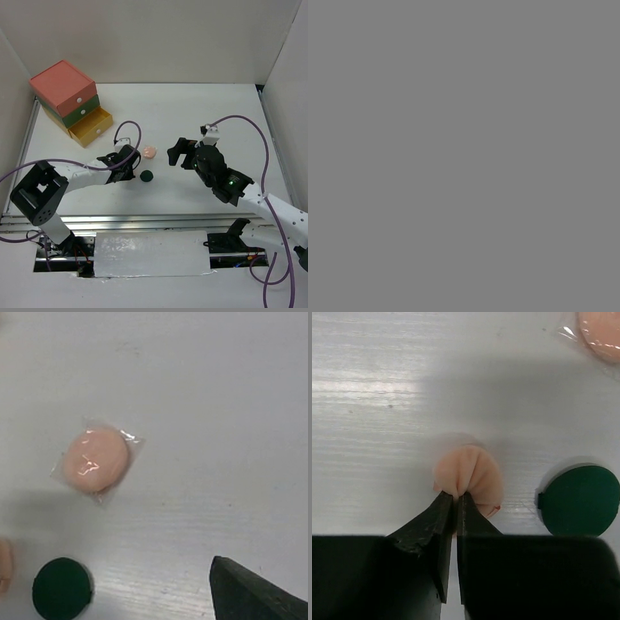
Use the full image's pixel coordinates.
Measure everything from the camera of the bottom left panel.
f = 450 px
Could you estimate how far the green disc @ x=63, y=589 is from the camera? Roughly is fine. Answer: 36 cm
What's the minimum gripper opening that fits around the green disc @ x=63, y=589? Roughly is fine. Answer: 5 cm
